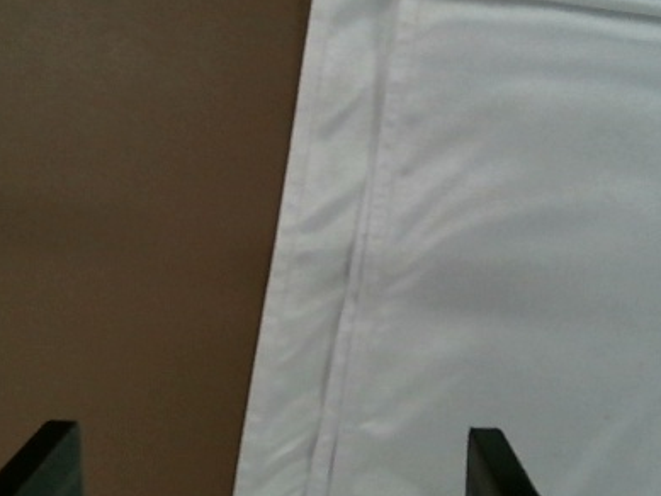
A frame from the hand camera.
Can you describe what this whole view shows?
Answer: A white, slightly wrinkled piece of fabric with a stitched seam covers the right side of the view, next to a plain brown surface on the left. Two dark gripper fingertips poke in at the bottom edge.
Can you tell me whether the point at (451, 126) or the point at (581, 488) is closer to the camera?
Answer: The point at (451, 126).
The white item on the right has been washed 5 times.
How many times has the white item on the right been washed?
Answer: 5 times
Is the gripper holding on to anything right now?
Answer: No, the gripper doesn't appear to be holding anything.
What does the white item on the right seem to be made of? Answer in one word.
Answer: Fabric
